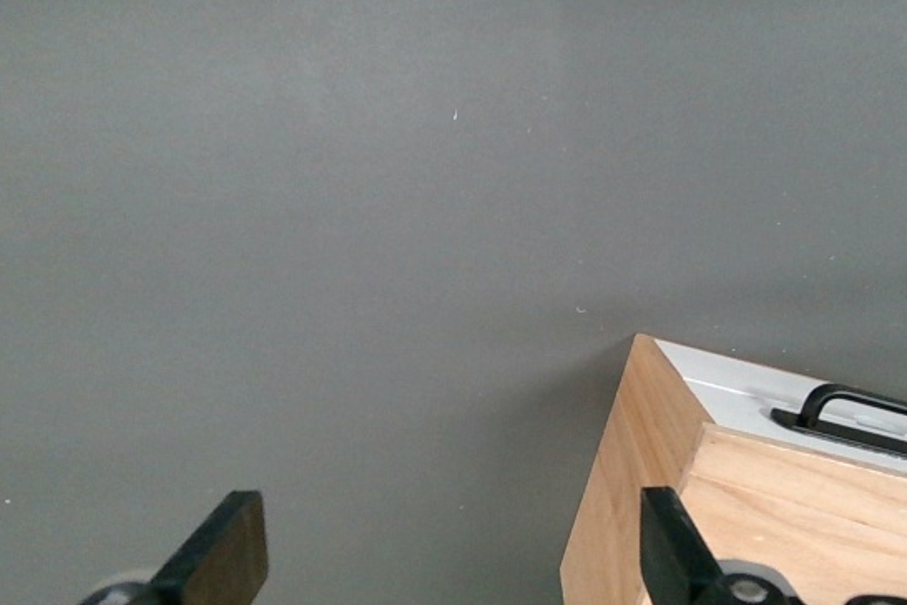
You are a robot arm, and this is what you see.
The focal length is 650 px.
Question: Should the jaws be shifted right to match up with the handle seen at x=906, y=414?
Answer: yes

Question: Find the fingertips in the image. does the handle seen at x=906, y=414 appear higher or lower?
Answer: The handle seen at x=906, y=414 is higher in the image.

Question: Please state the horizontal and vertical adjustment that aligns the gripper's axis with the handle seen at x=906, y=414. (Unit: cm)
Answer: To center the handle seen at x=906, y=414 on the tool axis, the gripper moves 28.8 centimetres right and 4.7 centimetres down.

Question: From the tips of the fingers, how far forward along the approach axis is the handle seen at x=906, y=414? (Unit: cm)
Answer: In the gripper's forward direction, the gap from the tips to the handle seen at x=906, y=414 measures 26.5 centimetres.

